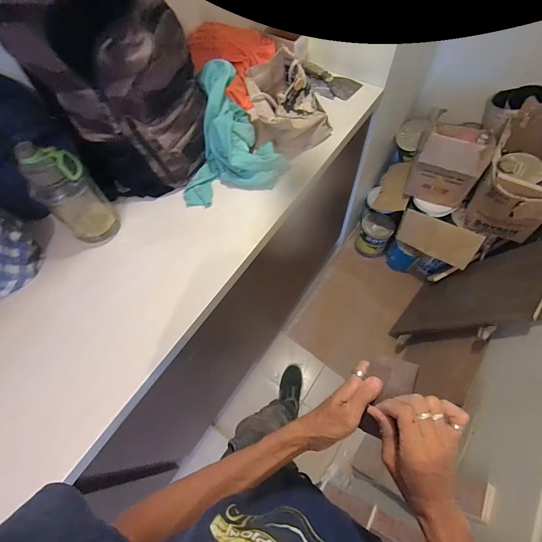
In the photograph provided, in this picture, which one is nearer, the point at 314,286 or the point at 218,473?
the point at 218,473

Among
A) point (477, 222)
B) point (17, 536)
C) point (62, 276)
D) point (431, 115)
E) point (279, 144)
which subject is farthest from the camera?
point (431, 115)

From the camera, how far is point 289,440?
0.378m

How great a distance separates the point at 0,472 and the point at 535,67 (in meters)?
2.118

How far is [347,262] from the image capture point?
175.8 cm

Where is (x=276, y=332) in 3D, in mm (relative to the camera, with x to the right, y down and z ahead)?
(31, 325, 1594)

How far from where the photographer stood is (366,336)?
5.545 ft

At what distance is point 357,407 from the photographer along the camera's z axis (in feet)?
1.235

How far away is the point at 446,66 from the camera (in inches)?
54.59

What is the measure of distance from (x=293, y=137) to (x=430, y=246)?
91.6 centimetres

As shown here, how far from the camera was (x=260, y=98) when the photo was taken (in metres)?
0.793

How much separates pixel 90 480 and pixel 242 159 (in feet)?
2.716

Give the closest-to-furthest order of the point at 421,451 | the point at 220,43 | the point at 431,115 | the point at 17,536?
1. the point at 17,536
2. the point at 421,451
3. the point at 220,43
4. the point at 431,115

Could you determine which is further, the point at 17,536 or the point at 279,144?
the point at 279,144

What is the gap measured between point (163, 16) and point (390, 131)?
1.309 metres

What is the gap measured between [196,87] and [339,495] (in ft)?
4.402

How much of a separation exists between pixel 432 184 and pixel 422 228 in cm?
20.7

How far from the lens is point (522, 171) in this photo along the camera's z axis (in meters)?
1.151

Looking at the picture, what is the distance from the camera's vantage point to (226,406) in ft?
4.443

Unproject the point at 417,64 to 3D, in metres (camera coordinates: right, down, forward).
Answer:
(0.685, -0.965, 1.414)

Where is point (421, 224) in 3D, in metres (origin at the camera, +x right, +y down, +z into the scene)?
(0.695, -0.216, 1.395)

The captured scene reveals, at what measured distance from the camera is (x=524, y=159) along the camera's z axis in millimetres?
1165

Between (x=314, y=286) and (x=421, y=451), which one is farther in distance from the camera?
(x=314, y=286)
